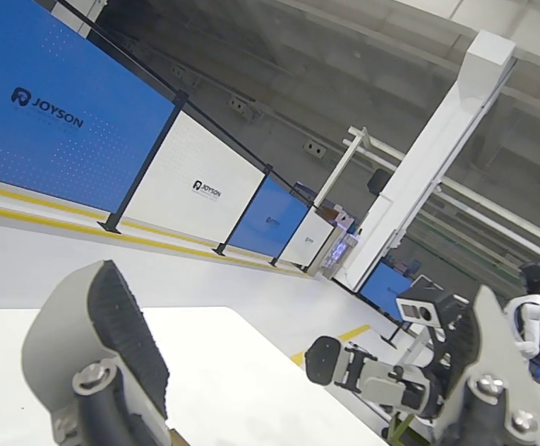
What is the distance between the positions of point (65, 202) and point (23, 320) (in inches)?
86.06

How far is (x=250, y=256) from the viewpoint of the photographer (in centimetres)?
461.4

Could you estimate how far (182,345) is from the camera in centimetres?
60.1

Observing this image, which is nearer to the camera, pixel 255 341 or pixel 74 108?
pixel 255 341

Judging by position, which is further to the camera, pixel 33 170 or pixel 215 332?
pixel 33 170

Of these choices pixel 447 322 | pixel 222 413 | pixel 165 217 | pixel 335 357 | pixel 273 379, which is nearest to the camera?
pixel 447 322

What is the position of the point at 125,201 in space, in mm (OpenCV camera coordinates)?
(-1089, -152, 2726)

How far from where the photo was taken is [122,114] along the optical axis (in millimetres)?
2368

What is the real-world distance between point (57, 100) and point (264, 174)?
2.172 meters

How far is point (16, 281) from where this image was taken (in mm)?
1530

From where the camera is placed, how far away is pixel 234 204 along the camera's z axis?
3.812 m

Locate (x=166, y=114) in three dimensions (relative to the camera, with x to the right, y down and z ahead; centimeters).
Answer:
(-73.0, -76.3, 261.1)

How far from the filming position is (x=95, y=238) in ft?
7.723

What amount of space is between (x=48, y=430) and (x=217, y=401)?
24.1cm

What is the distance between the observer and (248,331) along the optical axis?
2.663ft

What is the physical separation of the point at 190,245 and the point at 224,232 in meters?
0.545

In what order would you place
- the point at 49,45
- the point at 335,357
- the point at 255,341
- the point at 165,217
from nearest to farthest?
the point at 335,357 → the point at 255,341 → the point at 49,45 → the point at 165,217

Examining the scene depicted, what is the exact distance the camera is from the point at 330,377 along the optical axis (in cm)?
37.6

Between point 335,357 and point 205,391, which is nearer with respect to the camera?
point 335,357

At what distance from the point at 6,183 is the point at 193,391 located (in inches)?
82.88

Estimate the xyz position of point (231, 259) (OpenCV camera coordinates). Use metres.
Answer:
(-0.439, 0.418, 3.894)

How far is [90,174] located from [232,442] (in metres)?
2.351

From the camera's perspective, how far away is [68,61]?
6.488 feet
